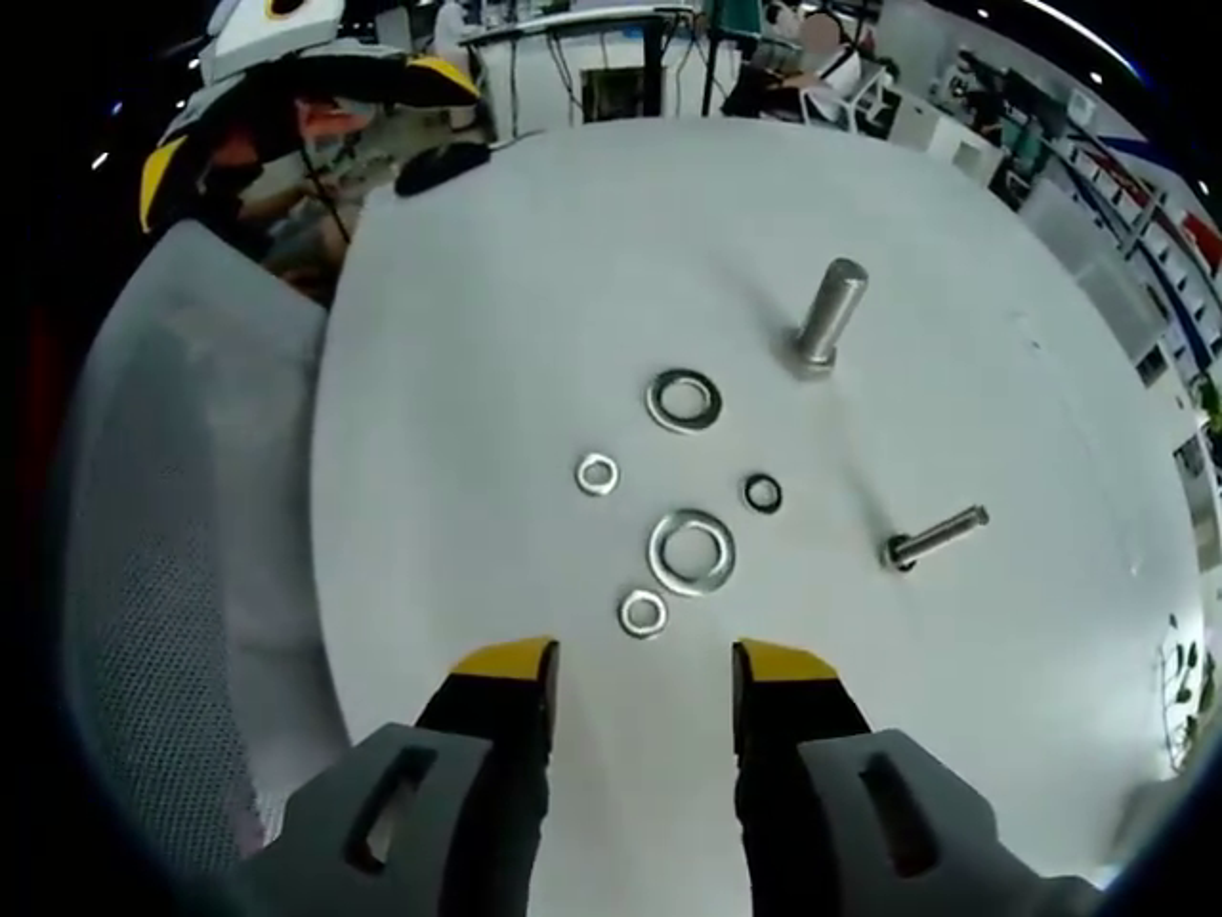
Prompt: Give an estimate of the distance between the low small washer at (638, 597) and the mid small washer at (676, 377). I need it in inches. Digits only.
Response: 4.1

